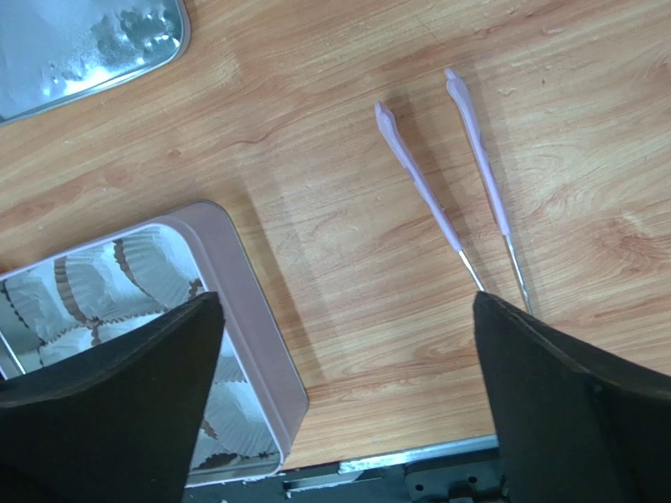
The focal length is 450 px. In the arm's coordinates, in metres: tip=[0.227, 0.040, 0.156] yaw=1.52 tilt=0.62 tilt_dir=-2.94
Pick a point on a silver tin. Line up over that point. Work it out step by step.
Silver tin: at (25, 54)
Going straight down, the gripper lands at: (389, 214)
Offset right in the picture ≈ -0.243 m
Offset up in the picture ≈ 0.103 m
Picture right, in the arm's axes = (cos(yaw), sin(yaw)) = (cos(1.52), sin(1.52)) = (0.051, 0.999)
Picture up, in the arm's axes = (-sin(yaw), cos(yaw)) = (-0.999, 0.051)
Move = offset right * picture right + offset up * picture up = -0.243 * (0.051, 0.999) + 0.103 * (-0.999, 0.051) = (-0.115, -0.238) m
Target = tip + move = (0.227, 0.040) + (-0.115, -0.238) = (0.112, -0.198) m
Length of the move = sqrt((-0.115)^2 + (-0.238)^2) = 0.264 m
Lined up before the move (within 0.02 m)? 0.264 >= 0.02, so no
